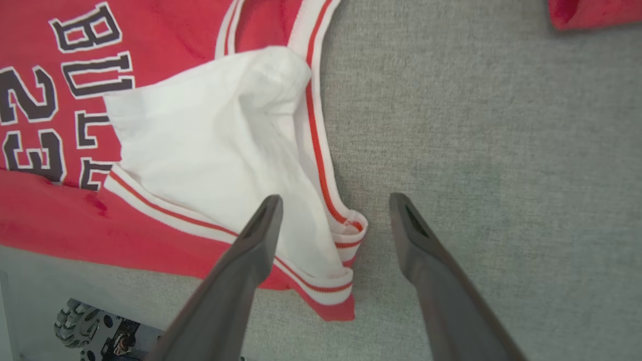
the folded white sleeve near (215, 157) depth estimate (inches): 5.7
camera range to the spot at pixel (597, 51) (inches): 4.2
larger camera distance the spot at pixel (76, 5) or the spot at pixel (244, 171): spot at pixel (76, 5)
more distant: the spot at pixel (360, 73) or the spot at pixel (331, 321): spot at pixel (331, 321)
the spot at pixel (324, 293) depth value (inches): 5.6
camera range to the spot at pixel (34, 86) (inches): 7.3
